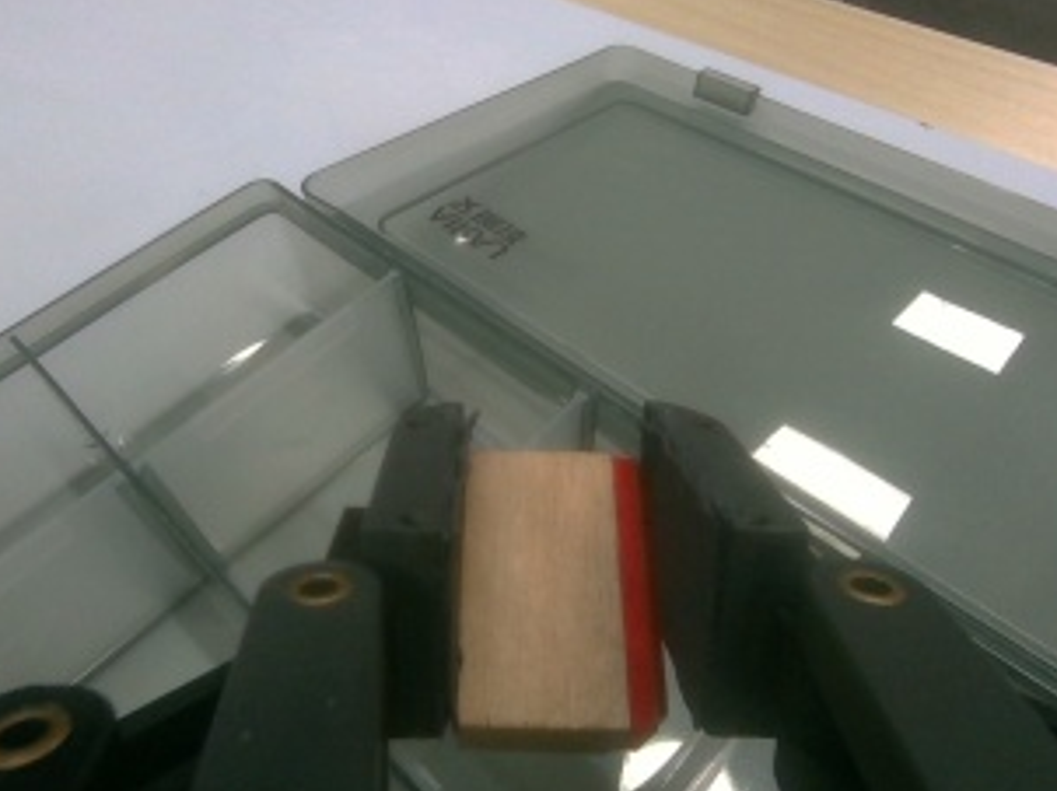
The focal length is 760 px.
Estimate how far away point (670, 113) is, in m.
0.244
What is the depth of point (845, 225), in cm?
21.2
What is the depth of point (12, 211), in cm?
24.5
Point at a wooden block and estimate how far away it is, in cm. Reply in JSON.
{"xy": [554, 628], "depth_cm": 8.5}
